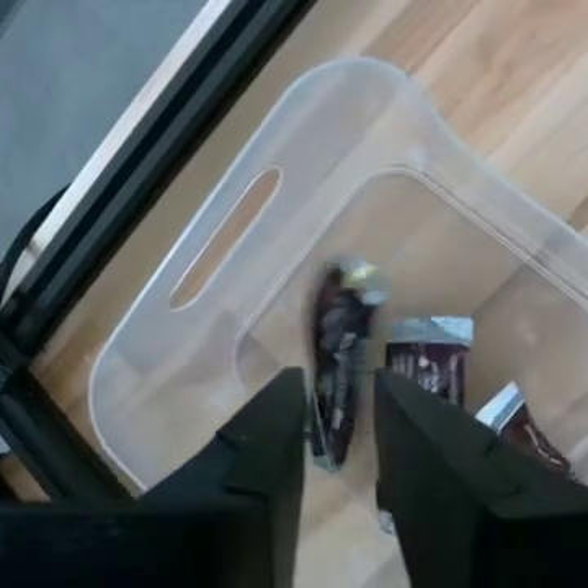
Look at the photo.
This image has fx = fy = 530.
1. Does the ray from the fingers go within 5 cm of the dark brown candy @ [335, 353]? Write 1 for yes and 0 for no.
1
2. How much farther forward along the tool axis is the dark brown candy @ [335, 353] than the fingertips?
7.9 cm
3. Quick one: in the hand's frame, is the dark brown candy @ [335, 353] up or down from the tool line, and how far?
down 2.9 cm
